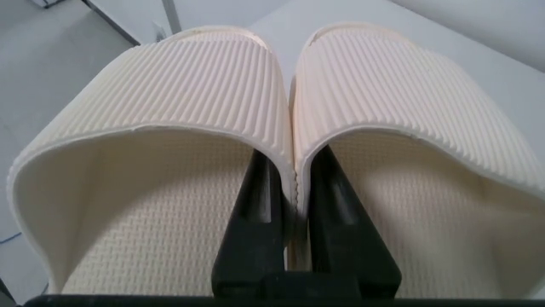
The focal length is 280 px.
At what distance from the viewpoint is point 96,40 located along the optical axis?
1.553m

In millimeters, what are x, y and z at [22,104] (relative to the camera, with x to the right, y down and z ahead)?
(-1224, -233, 1375)

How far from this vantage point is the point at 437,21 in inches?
15.83

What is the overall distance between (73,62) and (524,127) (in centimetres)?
183.5

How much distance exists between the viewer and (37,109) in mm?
1355

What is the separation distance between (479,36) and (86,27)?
1.900 meters

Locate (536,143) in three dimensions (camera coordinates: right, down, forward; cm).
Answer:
(28.9, -0.9, 30.2)

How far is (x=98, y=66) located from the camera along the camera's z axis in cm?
146.7

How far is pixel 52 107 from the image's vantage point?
135.6 cm

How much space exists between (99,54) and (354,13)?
1546mm

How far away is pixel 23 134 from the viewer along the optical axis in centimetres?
129.6

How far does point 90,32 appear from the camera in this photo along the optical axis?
157.8 cm

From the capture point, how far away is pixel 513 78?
35.1cm

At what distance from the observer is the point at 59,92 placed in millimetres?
1398

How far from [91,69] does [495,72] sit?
1.685 m

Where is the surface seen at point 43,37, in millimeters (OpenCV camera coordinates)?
(-1289, -644, 1580)

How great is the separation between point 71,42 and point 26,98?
0.398 meters
